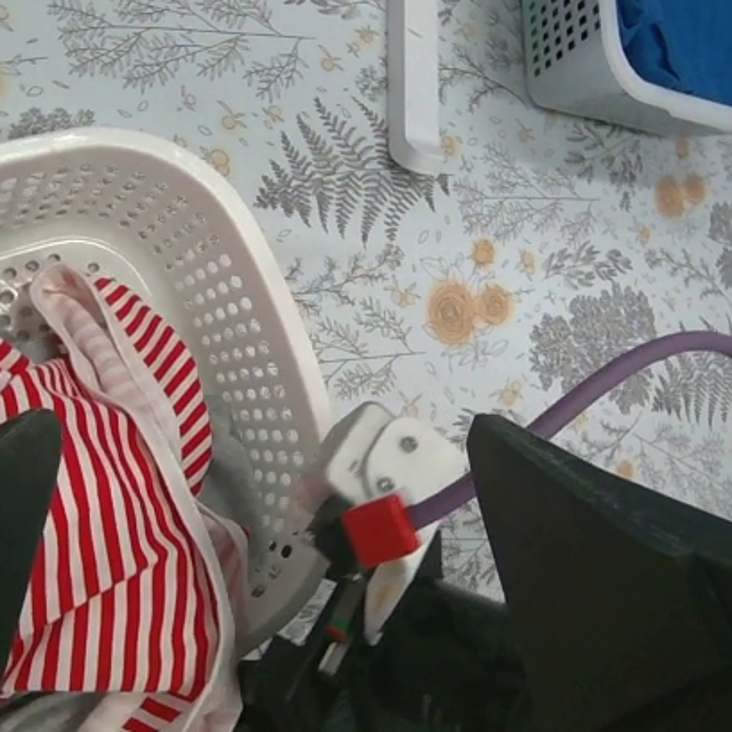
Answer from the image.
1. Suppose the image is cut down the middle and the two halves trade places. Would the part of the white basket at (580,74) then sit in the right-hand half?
no
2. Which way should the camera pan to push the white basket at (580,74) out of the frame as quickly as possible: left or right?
left
